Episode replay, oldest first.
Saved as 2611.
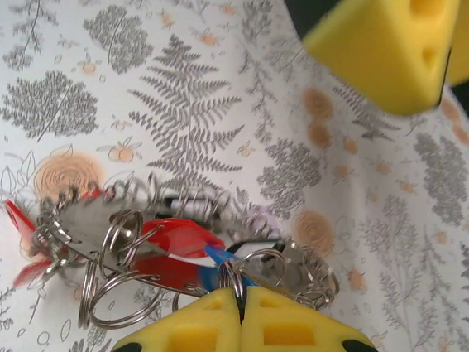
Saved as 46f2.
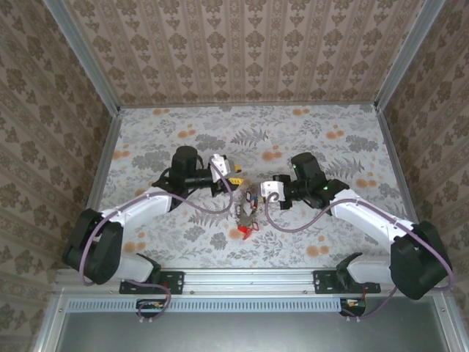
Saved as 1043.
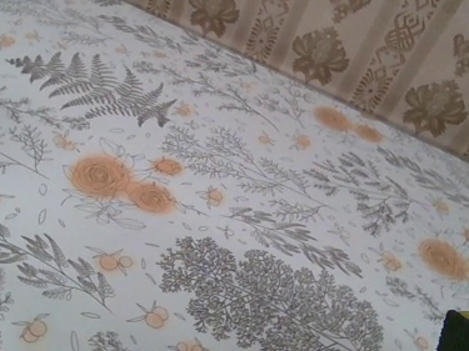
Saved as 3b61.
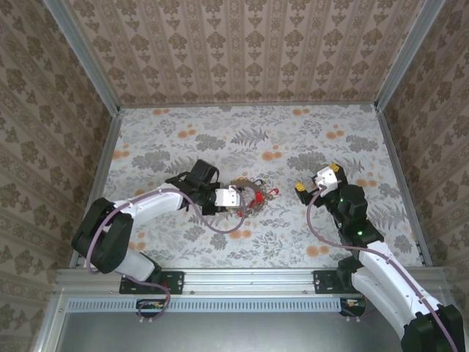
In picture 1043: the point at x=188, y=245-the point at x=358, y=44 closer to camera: point at x=188, y=245
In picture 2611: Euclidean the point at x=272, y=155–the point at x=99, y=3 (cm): 20.6
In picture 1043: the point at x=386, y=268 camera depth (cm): 38.6
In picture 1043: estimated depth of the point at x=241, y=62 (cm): 55.4
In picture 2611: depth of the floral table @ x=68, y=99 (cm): 24.1
